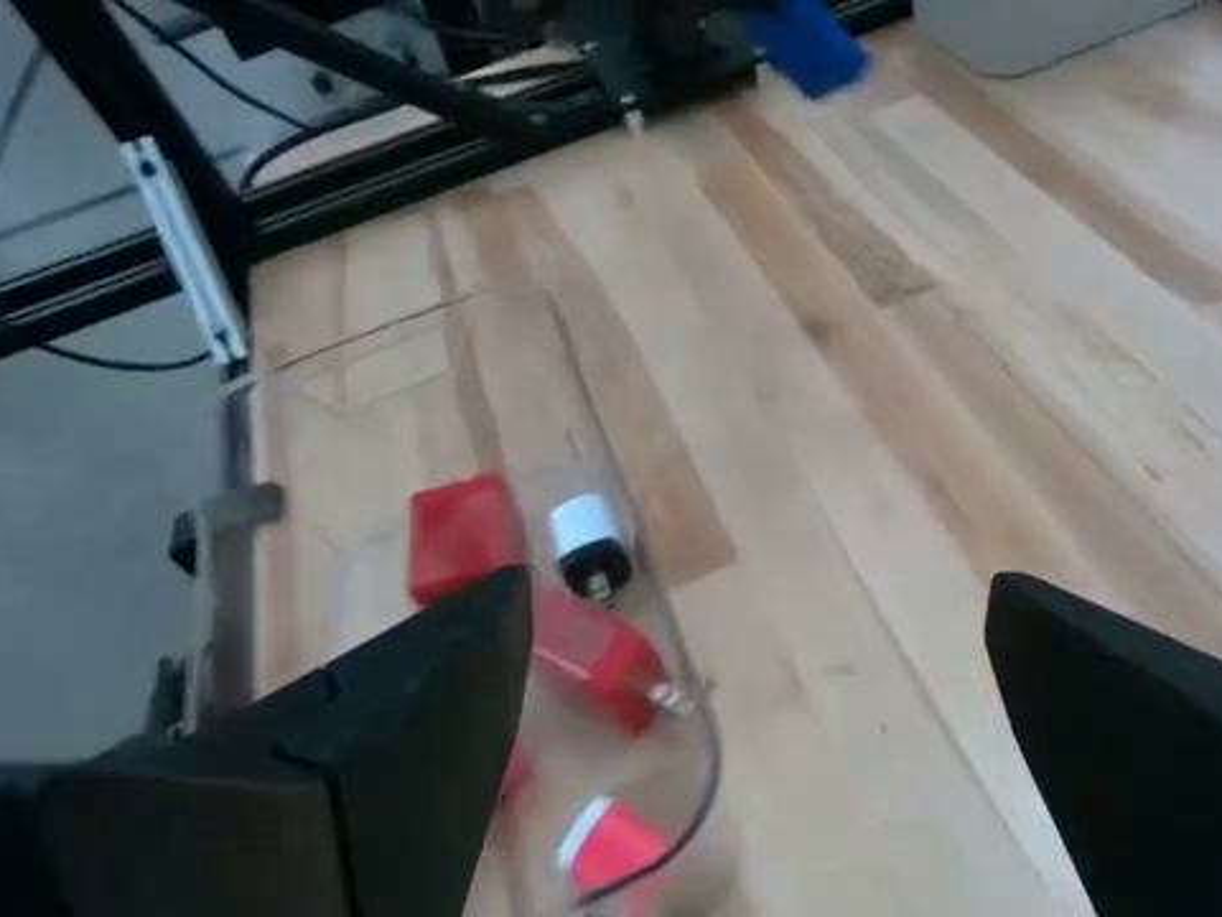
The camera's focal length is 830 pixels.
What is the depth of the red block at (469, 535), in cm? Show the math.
Real size ≈ 4.9 cm
Opposite edges: (412, 551), (517, 522)
Size in pixels = √((517 − 412)² + (551 − 522)²) = 109 px
Distance from the camera = focal length × real size / size in pixels = 830 × 4.9 / 109 = 37.3 cm
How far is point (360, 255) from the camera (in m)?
0.594
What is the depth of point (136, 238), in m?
0.638
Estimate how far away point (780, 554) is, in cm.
37.2
